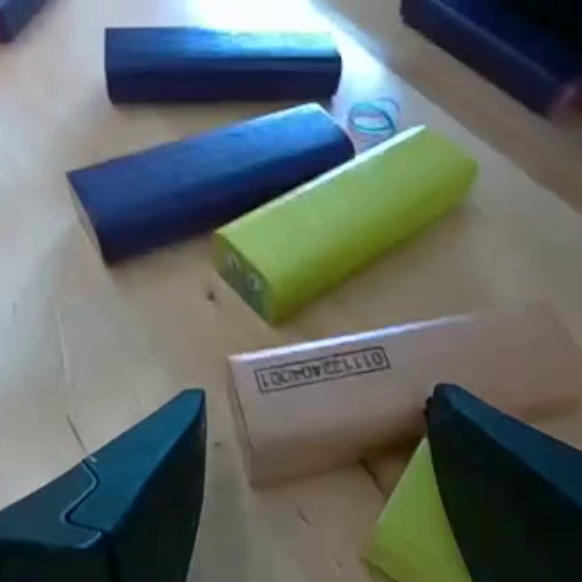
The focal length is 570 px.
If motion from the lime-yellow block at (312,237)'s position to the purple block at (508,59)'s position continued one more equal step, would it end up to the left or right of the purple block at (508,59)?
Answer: right
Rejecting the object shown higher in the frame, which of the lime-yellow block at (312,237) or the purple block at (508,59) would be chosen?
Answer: the lime-yellow block
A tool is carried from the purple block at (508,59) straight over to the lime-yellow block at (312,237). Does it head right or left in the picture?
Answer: left
